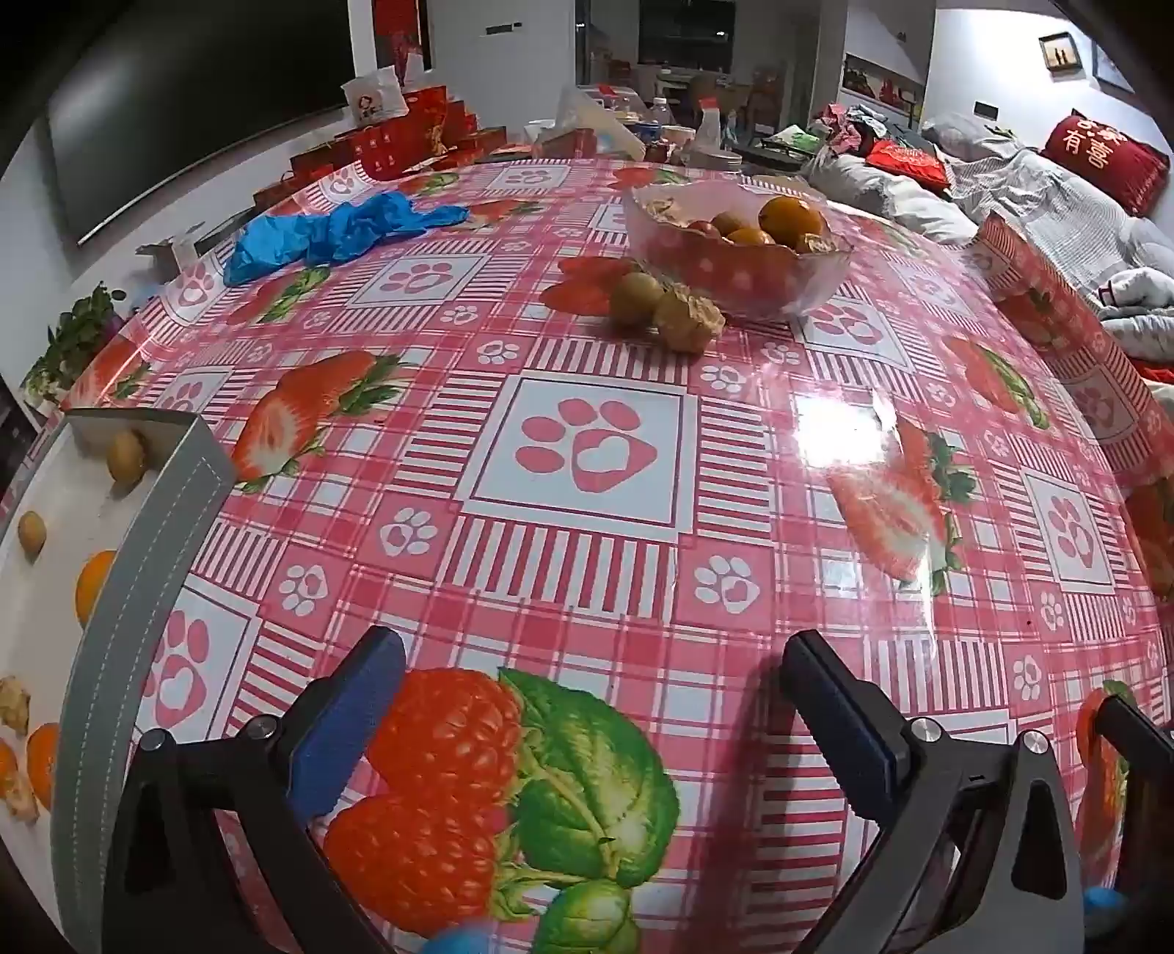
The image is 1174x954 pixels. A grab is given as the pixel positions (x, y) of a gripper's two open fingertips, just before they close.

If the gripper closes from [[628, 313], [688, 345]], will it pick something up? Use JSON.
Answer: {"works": false, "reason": "too_narrow"}

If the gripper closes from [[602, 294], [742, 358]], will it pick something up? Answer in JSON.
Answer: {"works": true}

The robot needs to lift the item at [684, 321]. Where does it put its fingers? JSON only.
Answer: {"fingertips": [[584, 299], [747, 361]]}

